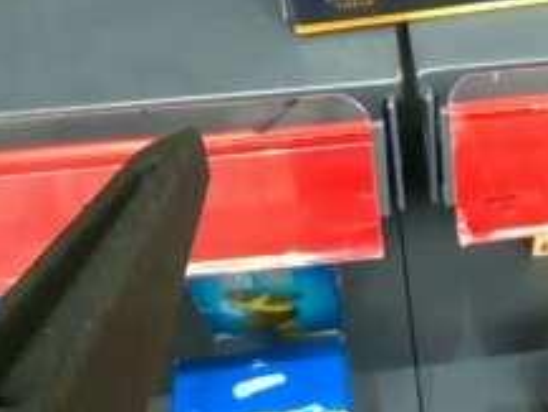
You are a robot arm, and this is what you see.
Query: How far does the spot at x=496, y=97 lie from the point of view of this shot? Round it.
Result: 21 cm
Query: If I drew a straight line from the spot at x=135, y=274 to the spot at x=54, y=56, how long would it be? Round it.
Result: 15 cm
Query: the camera and the spot at x=109, y=59 less than 10 cm apart?
Result: no
Query: Need the farther of the spot at x=220, y=410 and the spot at x=54, y=56 from the camera.
Result: the spot at x=220, y=410
Query: At what distance from the camera does the spot at x=311, y=6 appear? Round it.
Result: 22 cm
Query: How much distance lies between the spot at x=311, y=6 and the spot at x=425, y=82, point to point? Round it.
Result: 4 cm
